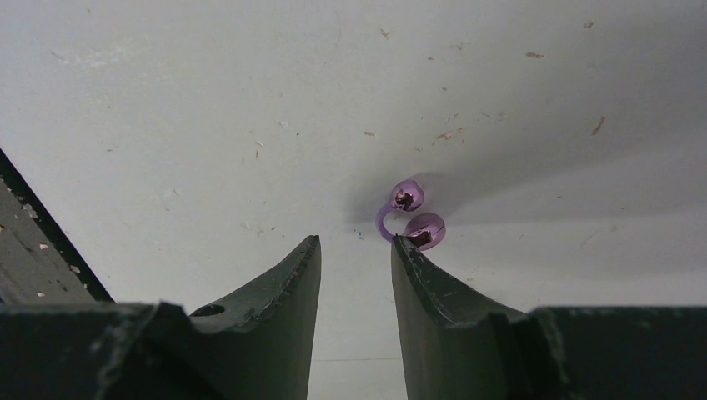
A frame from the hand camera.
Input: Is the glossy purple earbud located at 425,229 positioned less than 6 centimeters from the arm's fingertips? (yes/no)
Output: yes
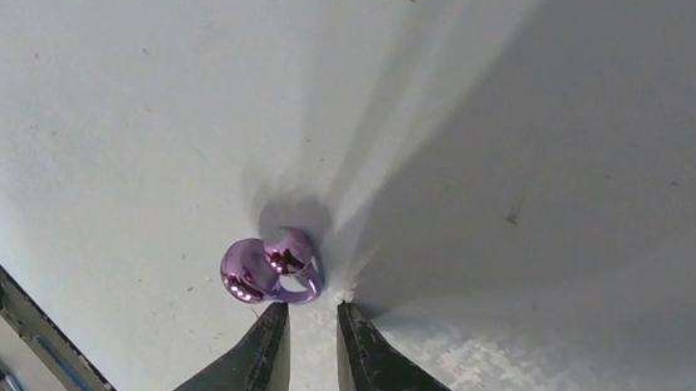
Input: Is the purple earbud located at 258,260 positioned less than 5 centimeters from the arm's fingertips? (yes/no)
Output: yes
